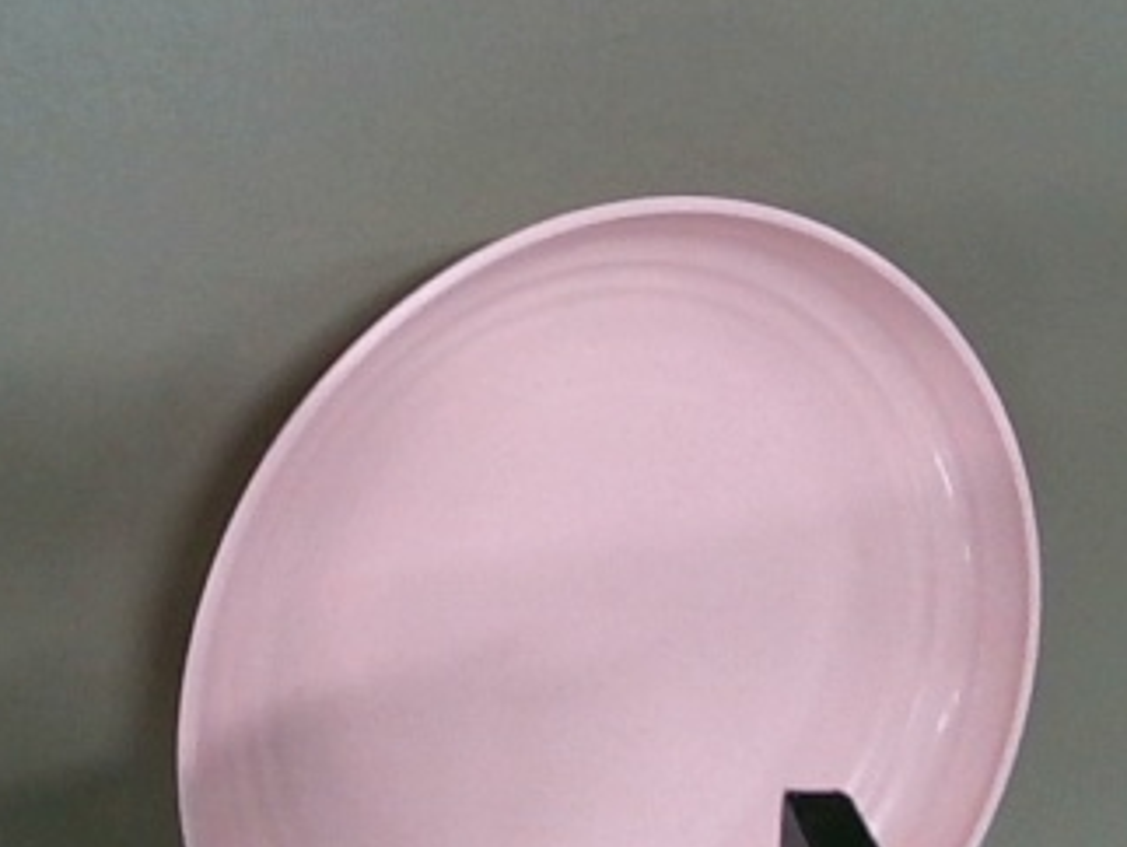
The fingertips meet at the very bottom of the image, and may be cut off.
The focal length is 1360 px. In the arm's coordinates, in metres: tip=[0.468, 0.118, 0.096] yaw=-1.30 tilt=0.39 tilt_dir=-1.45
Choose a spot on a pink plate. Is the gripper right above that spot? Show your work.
Pink plate: at (642, 540)
Going straight down, the gripper lands at: (230, 594)
Error right in the image ≈ 0.093 m
Error up in the image ≈ -0.007 m (as if seen from straight overhead; perspective puts the point's pixel above the landing spot)
Image right, in the arm's axes = (cos(yaw), sin(yaw)) = (cos(-1.30), sin(-1.30)) = (0.267, -0.964)
Image up, in the arm's axes = (-sin(yaw), cos(yaw)) = (0.964, 0.267)
Move = error right × image right + error up × image up = 0.093 × (0.267, -0.964) + (-0.007) × (0.964, 0.267) = (0.018, -0.092) m
New position = tip + move = (0.468, 0.118) + (0.018, -0.092) = (0.486, 0.026) m
Distance to move = √(0.018² + (-0.092)²) = 0.094 m
Lined up (within 0.02 m)? 0.094 ≥ 0.02, so no
